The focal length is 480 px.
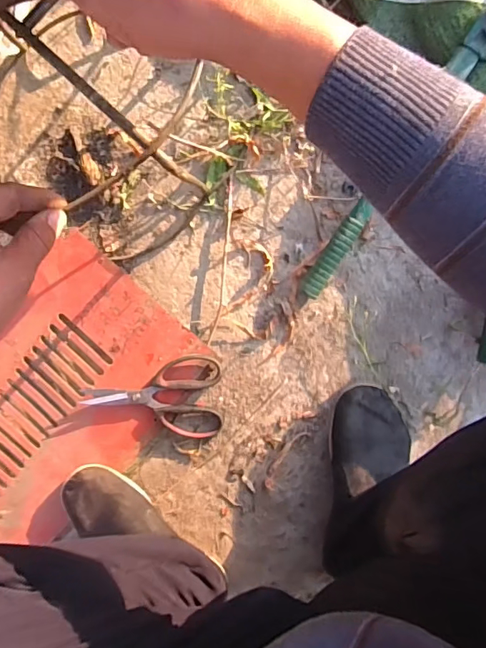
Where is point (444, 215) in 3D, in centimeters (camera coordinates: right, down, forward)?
(9.9, -5.3, 23.8)

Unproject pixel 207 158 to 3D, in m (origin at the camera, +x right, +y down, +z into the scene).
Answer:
(-0.047, -0.218, 0.640)

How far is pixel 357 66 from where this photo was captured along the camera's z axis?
222 mm

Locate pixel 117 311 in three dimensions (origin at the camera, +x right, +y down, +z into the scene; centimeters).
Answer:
(-16.9, -1.7, 65.4)

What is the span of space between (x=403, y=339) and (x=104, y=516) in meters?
0.465

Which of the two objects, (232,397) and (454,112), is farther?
(232,397)

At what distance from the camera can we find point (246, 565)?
69.2cm

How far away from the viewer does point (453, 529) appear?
0.297 m

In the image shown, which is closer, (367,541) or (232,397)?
(367,541)

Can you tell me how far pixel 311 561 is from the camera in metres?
0.682

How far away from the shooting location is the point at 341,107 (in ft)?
0.761

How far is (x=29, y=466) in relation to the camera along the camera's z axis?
68.8cm

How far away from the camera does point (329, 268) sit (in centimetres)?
61.9

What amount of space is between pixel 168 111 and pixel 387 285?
1.219ft

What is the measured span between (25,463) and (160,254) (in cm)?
35.3

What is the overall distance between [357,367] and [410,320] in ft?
0.310

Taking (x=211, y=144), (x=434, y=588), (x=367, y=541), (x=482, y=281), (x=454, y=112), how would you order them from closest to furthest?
(x=454, y=112) < (x=482, y=281) < (x=434, y=588) < (x=367, y=541) < (x=211, y=144)

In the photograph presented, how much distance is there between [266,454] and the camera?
2.212 ft

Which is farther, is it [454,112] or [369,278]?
[369,278]

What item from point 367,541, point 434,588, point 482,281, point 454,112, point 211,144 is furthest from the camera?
point 211,144

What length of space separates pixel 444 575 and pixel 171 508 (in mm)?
459

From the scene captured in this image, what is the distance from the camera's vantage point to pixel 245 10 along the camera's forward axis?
0.222 metres

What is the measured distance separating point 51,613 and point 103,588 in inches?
4.12
